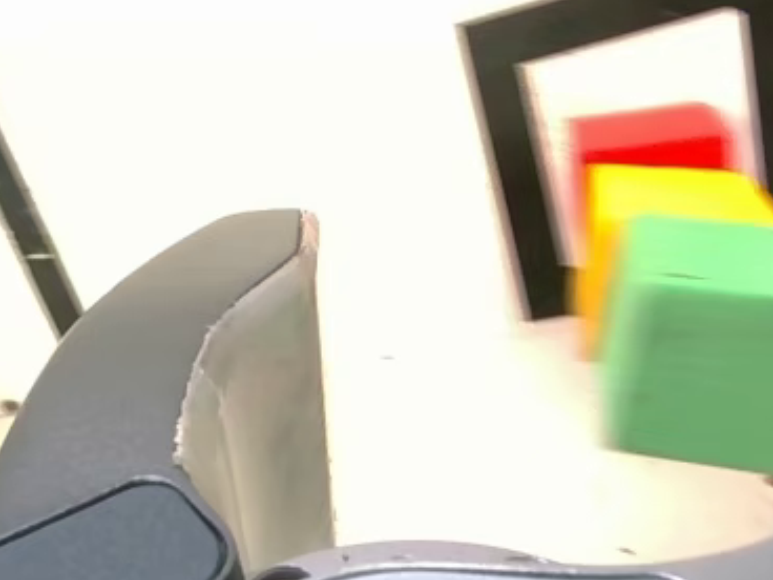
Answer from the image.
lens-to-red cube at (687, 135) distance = 0.22 meters
